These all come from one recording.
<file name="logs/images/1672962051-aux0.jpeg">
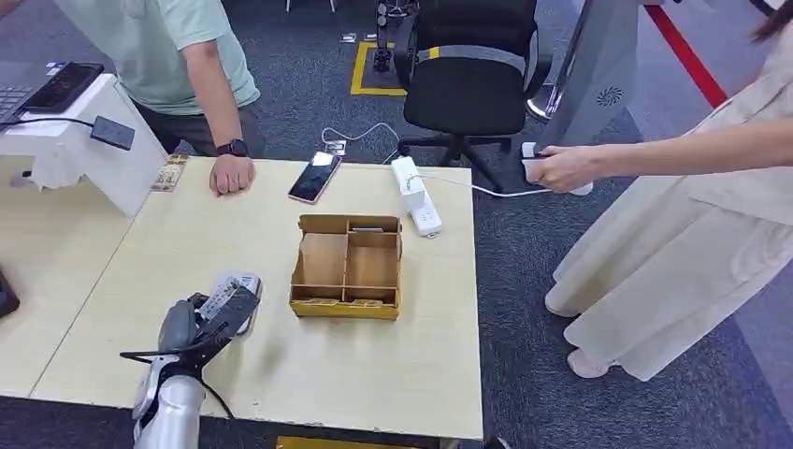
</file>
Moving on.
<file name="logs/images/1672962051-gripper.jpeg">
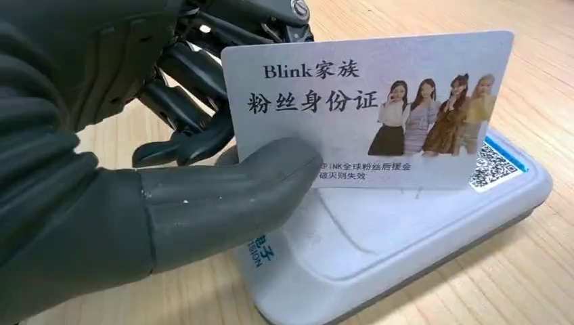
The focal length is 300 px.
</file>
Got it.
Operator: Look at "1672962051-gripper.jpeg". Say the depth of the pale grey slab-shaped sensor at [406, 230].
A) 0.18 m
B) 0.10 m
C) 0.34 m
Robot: B)
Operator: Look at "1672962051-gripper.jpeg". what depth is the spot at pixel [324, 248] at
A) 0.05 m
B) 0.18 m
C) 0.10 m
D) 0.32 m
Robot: C)
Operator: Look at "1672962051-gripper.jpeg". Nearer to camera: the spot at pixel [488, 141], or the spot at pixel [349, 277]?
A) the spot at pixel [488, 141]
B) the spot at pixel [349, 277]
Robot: B)
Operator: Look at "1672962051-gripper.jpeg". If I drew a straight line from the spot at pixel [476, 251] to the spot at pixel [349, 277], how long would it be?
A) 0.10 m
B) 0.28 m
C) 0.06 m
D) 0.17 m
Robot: C)
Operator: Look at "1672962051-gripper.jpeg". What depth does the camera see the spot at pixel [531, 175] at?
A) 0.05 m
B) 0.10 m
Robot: B)
